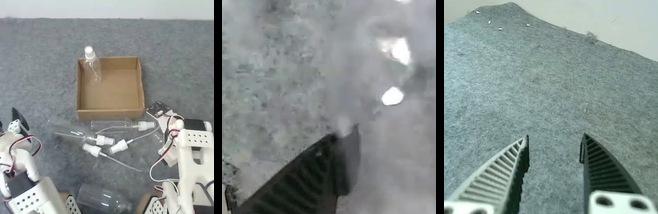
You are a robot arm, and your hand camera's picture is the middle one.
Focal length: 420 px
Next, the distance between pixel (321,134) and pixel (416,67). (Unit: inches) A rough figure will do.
2 in

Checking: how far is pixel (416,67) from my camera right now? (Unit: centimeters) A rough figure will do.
12 cm

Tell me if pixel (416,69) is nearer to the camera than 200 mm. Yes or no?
Yes

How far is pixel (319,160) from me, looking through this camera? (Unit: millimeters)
122 mm

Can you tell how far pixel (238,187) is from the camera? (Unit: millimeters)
183 mm

